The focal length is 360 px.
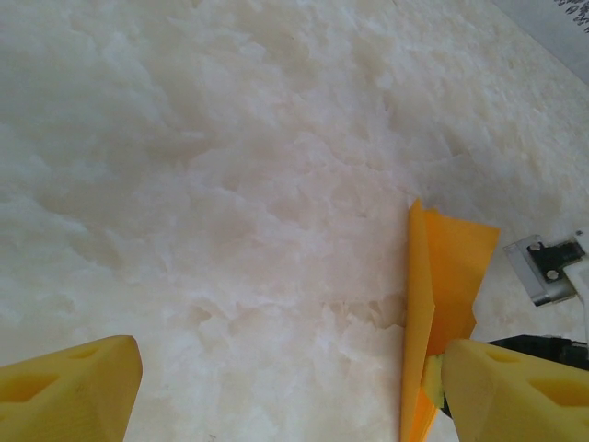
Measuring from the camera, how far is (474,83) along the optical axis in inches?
16.38

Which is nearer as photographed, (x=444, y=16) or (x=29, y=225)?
(x=29, y=225)

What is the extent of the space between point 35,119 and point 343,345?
0.743 ft

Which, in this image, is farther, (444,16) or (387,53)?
(444,16)

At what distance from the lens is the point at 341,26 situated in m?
0.315

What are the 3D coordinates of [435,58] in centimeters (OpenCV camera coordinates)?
(15.7, -17.7, 38.3)

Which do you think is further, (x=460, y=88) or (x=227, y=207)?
(x=460, y=88)

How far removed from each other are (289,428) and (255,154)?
6.87 inches

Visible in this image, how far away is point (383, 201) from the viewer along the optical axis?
0.299m

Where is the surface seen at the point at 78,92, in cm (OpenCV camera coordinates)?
(-11.3, -7.1, 19.3)

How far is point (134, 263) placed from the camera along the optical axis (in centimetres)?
19.2

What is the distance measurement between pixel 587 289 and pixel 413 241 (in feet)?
0.374

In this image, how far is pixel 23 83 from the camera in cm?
18.1

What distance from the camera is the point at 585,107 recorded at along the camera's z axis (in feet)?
1.943

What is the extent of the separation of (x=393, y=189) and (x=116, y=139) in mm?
215

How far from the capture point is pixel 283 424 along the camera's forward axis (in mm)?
217

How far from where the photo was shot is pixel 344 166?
0.284 metres
